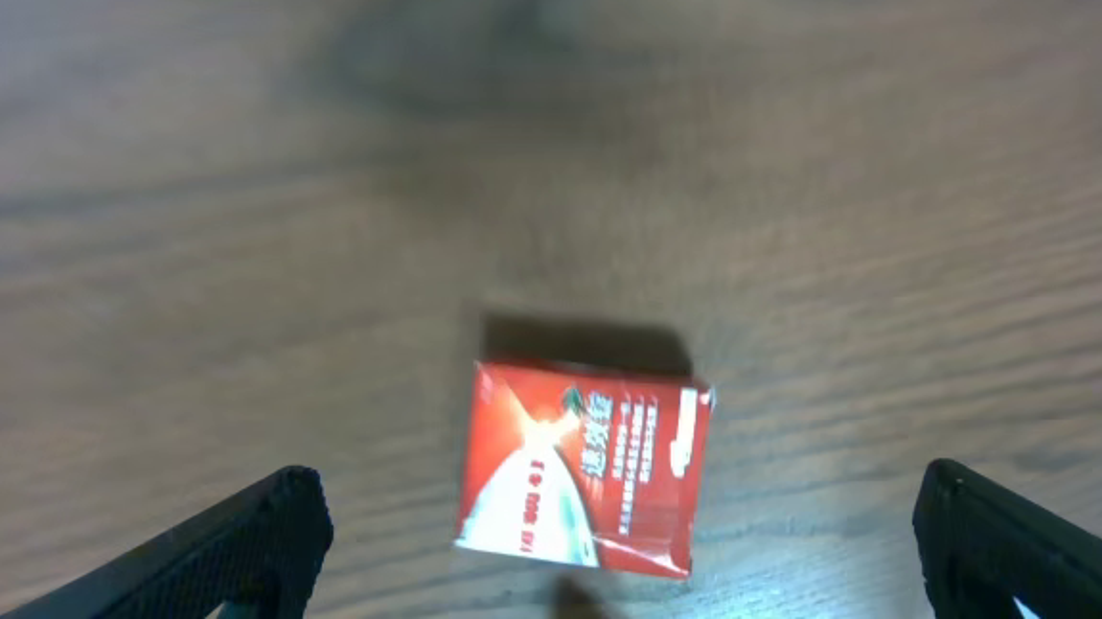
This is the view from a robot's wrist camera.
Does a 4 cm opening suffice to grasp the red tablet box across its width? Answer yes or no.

No.

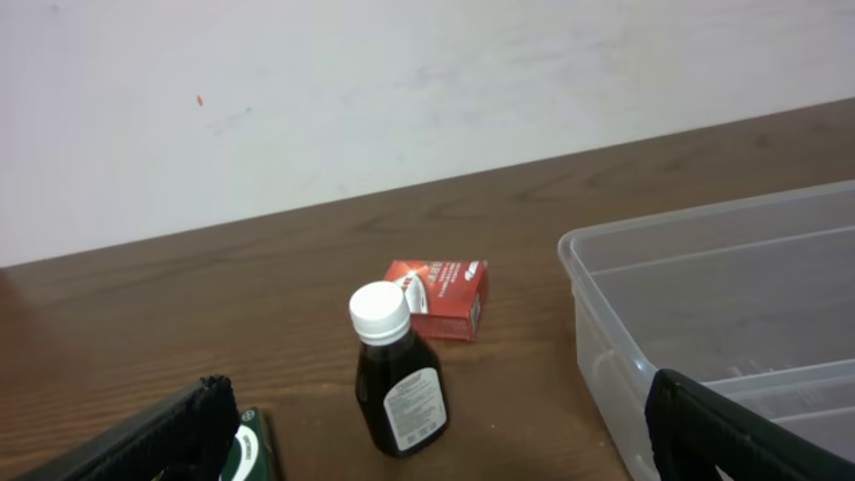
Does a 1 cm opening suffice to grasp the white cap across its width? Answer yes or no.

No.

